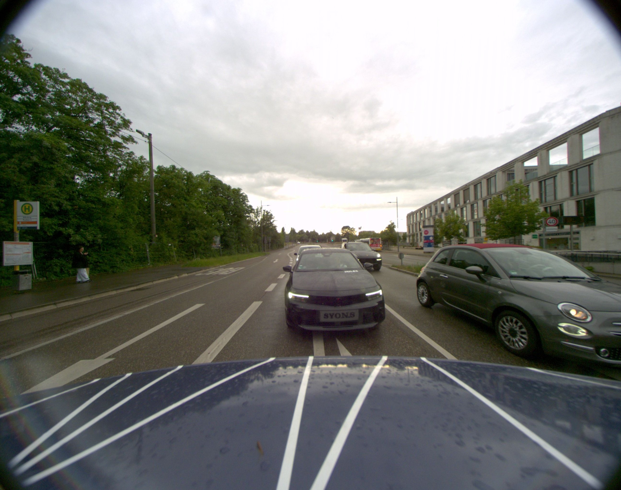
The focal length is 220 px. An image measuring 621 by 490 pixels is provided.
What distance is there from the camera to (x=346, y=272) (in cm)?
560

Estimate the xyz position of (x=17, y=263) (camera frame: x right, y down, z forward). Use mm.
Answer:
(-10531, 582, 7813)

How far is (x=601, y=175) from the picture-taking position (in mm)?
24062

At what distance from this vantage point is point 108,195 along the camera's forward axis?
13169 millimetres

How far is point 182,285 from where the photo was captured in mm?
10520

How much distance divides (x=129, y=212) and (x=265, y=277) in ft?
40.4

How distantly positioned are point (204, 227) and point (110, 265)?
1225cm

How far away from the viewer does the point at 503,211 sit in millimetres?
17674

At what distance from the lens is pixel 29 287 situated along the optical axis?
790cm

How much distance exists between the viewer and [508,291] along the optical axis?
3073 mm

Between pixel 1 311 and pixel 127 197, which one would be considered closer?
pixel 1 311

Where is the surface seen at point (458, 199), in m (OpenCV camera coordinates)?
(36.68, -11.84, 54.36)

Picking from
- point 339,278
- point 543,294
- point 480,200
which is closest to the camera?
point 543,294

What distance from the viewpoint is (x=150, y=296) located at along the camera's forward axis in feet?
27.0

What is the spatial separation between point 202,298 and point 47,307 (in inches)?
167

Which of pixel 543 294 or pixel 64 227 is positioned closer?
pixel 543 294

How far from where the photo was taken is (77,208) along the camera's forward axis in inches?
449

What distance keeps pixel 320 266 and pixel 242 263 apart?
17.2 m

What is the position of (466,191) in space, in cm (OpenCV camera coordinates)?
(3610, -1302, 5074)

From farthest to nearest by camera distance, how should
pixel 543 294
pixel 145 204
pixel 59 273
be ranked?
pixel 145 204
pixel 59 273
pixel 543 294

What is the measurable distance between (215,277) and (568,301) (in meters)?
13.7

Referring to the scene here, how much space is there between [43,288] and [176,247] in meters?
12.0

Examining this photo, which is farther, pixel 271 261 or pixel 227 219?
pixel 227 219
